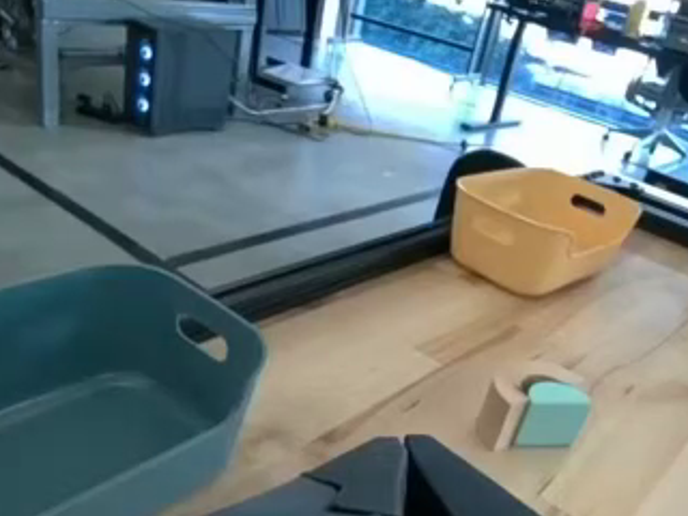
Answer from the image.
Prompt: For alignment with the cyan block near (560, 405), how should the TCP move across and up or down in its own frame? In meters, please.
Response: right by 0.102 and down by 0.092

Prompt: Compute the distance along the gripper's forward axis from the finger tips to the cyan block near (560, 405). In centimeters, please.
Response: 22.3

